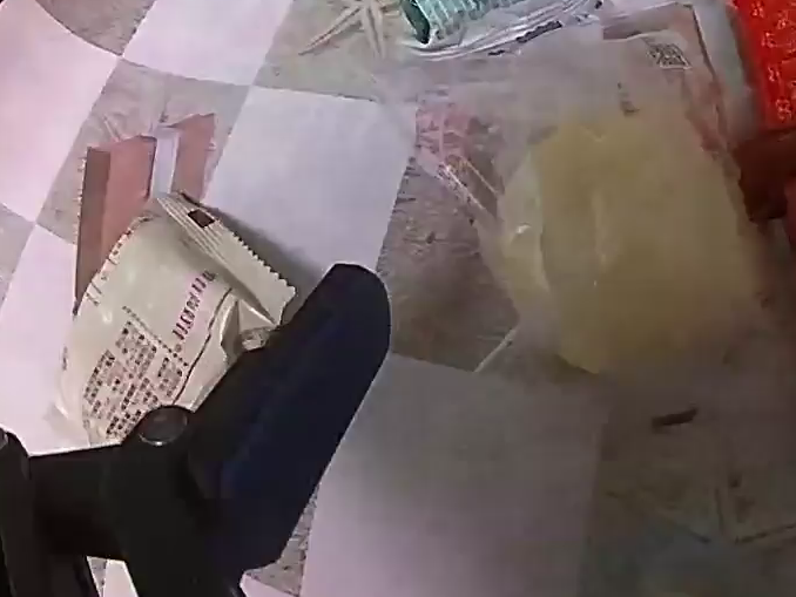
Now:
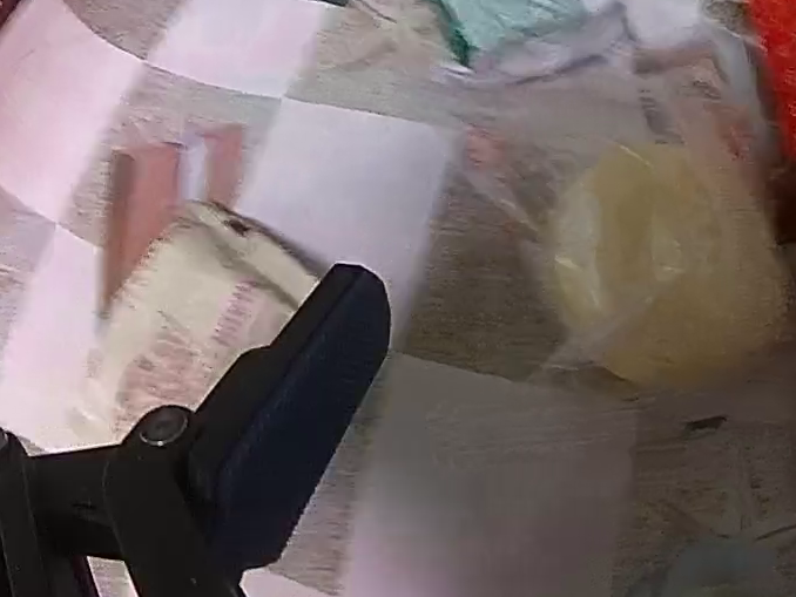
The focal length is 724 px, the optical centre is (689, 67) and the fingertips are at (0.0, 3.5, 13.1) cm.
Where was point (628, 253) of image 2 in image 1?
[573, 233]
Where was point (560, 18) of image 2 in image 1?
out of view
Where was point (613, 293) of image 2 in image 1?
[558, 277]
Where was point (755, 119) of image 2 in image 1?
[732, 85]
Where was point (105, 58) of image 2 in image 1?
[82, 56]
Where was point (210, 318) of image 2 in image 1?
[171, 311]
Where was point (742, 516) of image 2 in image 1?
[720, 518]
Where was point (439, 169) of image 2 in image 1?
[398, 151]
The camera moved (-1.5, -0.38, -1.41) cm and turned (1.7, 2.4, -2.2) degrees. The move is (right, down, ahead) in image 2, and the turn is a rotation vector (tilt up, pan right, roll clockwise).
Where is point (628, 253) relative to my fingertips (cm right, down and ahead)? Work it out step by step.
Same point in image 1: (573, 233)
Lens distortion: small
With the camera's turn undone = (573, 233) rotated by (-1.7, -2.4, 2.2) degrees = (534, 252)
Shift in x = 534 - 628 = -94 px
Pixels from centre = 534 - 689 = -155 px
Depth = (focal length * move right - pixels from centre * move ahead) / shift = (724 * (-1.5) - (-155) * (-1.41)) / (-94) = (-1086 - 218.55) / (-94) = -1304.55 / (-94) = 13.9 cm
Right of the camera = (x - centre x) * depth / focal length = (628 - 689) * 13.9 / 724 = -1.2 cm
Down from the camera = (y - centre y) * depth / focal length = (253 - 67) * 13.9 / 724 = 3.6 cm
From the fingertips = (right, down, depth) - fingertips = (-1.2, 3.6, 13.9) - (0.0, 3.5, 13.1) = (-1.2, 0.1, 0.8) cm
Between the fingers? maybe
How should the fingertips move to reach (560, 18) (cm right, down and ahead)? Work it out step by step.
Same point in image 1: out of view, so can't triangulate
Depth ~ 19.5 cm
Right of the camera = (x - centre x) * depth / focal length = (560 - 689) * 19.5 / 724 = -3.5 cm
Down from the camera = (y - centre y) * depth / focal length = (18 - 67) * 19.5 / 724 = -1.3 cm
From the fingertips = (right, down, depth) - fingertips = (-3.5, -1.3, 19.5) - (0.0, 3.5, 13.1) = (-3.5, -4.8, 6.4) cm
Between the fingers? no
